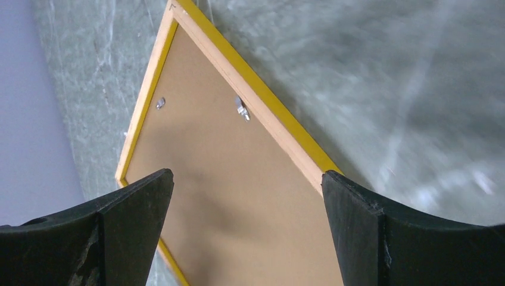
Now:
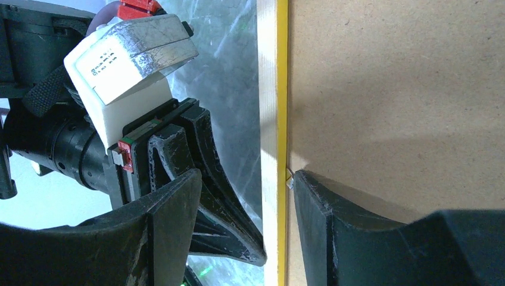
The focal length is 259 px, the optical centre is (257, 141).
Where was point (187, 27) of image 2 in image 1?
moved
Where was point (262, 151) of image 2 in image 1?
hidden
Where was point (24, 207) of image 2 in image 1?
out of view
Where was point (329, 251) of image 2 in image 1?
on the gripper
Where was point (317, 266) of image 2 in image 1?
on the gripper
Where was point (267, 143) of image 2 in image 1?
hidden
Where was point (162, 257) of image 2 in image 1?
on the gripper
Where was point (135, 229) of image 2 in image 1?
on the gripper
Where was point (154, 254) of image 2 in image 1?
on the gripper
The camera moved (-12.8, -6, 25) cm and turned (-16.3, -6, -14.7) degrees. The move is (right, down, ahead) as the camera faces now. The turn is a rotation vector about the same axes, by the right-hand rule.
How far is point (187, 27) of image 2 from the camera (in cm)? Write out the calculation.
Same point in image 1: it moved, so can't triangulate
Estimated depth ≈ 13.8 cm
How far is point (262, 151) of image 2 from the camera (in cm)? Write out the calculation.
Same point in image 1: hidden, so can't triangulate
Estimated depth ≈ 17.8 cm
